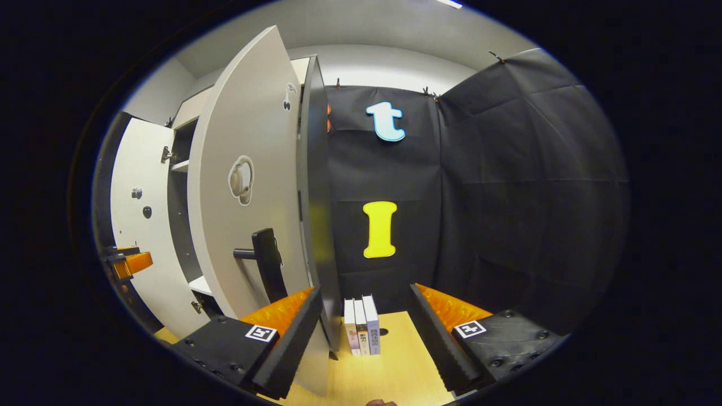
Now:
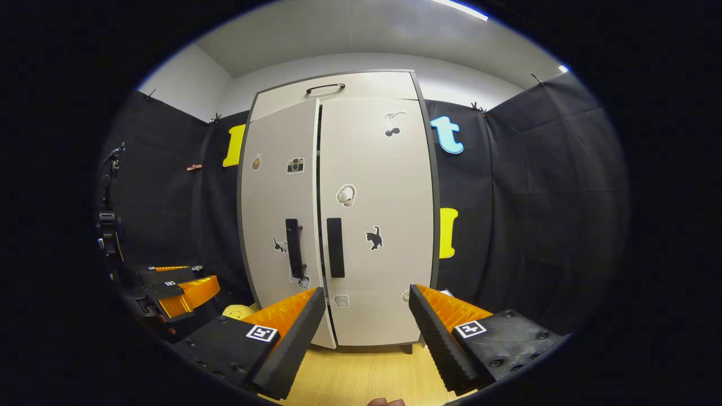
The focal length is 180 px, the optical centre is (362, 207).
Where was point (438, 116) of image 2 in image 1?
[378, 102]
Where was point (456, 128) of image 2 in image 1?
[397, 114]
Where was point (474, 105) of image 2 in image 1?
[425, 90]
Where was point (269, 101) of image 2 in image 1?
[186, 109]
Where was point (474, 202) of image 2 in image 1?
[417, 195]
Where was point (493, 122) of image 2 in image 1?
[446, 106]
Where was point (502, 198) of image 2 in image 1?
[452, 190]
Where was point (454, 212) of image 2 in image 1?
[392, 206]
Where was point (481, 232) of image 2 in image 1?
[427, 228]
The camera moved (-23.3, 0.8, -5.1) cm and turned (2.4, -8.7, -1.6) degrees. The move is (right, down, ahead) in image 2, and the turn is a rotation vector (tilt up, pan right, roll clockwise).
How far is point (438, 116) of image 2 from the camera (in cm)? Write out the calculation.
Same point in image 1: (378, 102)
Lens distortion: too large to triangulate
Depth ≈ 94.0 cm
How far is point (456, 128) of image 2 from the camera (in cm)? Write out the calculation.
Same point in image 1: (397, 114)
Lens distortion: too large to triangulate
Depth ≈ 92.1 cm
